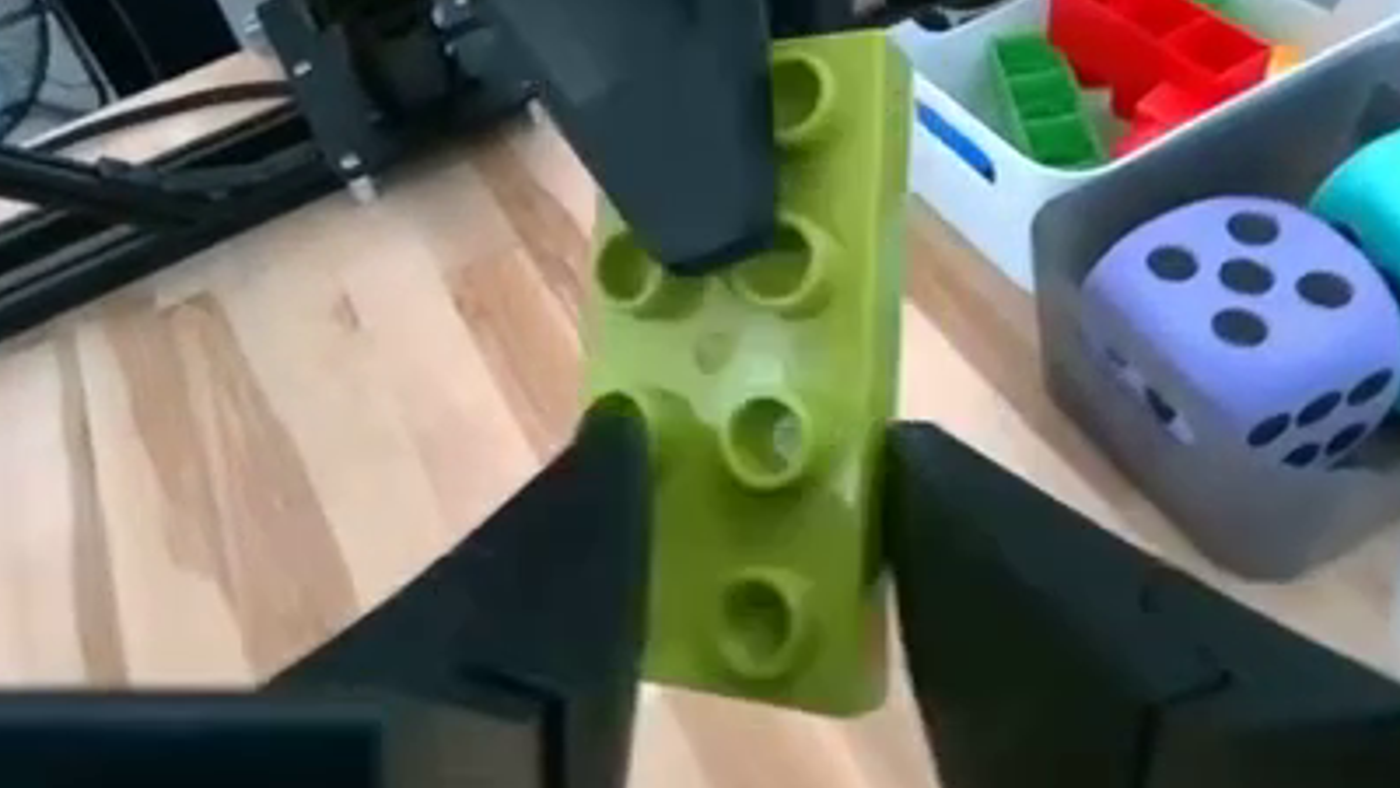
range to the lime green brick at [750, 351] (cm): 10.5
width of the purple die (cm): 9.9
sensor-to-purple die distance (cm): 36.6
